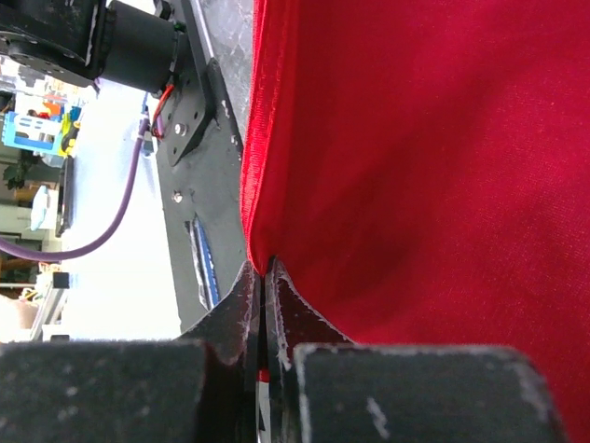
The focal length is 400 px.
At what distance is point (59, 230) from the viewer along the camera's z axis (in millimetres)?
726

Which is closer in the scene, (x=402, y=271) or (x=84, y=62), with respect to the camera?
(x=402, y=271)

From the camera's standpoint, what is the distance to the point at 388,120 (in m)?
0.163

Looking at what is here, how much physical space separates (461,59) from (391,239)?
0.073 metres

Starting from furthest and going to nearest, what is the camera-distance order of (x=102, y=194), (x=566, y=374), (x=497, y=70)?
(x=102, y=194)
(x=497, y=70)
(x=566, y=374)

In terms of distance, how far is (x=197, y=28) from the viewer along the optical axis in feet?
1.122

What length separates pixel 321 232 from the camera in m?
0.157

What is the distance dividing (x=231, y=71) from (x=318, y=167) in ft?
0.546

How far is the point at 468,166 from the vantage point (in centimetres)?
15.1

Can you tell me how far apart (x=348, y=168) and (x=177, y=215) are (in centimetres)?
19.6

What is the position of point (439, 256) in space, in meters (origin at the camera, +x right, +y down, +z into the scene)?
(0.054, 0.013, 0.153)

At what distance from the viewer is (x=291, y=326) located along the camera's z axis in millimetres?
86

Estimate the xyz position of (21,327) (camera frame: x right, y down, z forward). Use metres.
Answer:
(-1.791, 0.697, 2.512)

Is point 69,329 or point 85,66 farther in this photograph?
point 69,329

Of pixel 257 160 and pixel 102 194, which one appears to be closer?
pixel 257 160

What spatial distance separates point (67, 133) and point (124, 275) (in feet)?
1.717

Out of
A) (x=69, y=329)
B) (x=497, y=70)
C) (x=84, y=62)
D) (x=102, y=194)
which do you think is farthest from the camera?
(x=69, y=329)

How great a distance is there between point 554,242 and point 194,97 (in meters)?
0.257

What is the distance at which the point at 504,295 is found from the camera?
0.143 metres

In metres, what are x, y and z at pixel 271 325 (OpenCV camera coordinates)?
(-0.005, 0.023, 0.088)

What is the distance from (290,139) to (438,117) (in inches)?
2.37

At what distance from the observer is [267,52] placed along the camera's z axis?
132 millimetres

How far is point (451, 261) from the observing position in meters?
0.151
